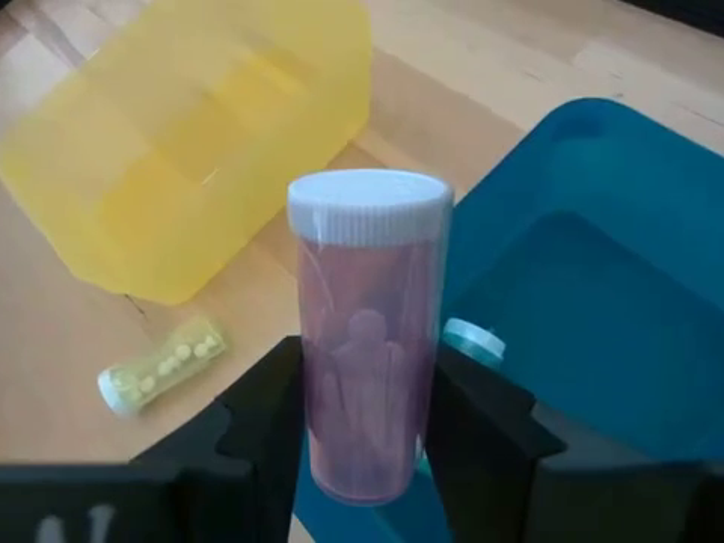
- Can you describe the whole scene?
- A black two-fingered gripper is holding a pink see-through bottle with a ribbed white lid upright in the middle of the view. Behind it, a translucent yellow container sits at the upper left and a dark teal bin at the right, on a light wooden surface. A small yellowish bottle with pale round pieces inside lies on its side at the left, and another white-capped bottle is partly hidden behind the pink one.
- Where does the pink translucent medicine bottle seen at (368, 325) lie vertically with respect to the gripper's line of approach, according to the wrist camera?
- up: 1.8 centimetres
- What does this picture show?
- A black gripper holds a pink translucent bottle with a white cap above a wooden surface with a yellow container, a teal bin and other small bottles.
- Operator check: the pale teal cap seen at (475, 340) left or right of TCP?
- right
